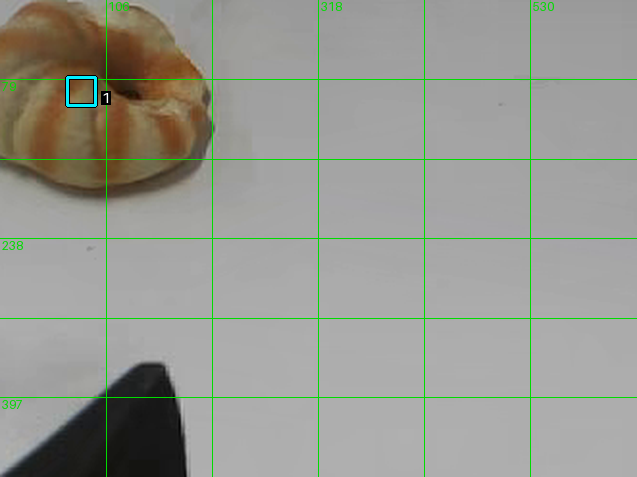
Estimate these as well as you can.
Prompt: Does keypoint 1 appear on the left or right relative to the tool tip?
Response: Left.

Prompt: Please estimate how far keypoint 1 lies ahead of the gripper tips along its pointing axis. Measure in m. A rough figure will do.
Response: Approximately 0.29 meters.

